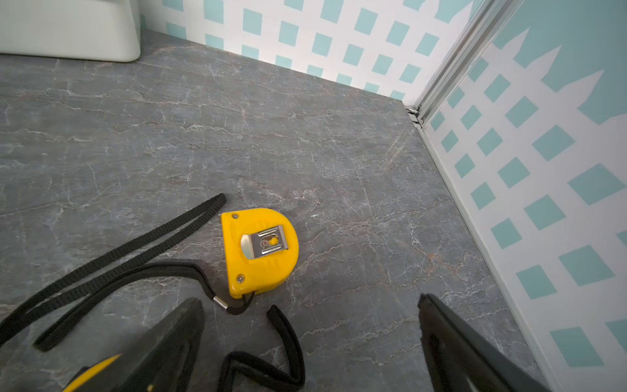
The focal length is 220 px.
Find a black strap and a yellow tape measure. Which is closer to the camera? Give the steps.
Black strap: pixel (88, 287), depth ≈ 13.7 cm
Yellow tape measure: pixel (258, 232), depth ≈ 16.4 cm
Comparison: 13.7 < 16.4
Closer to the camera: black strap
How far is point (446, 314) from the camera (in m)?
0.073
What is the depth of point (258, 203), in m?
0.210
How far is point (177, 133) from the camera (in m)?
0.235
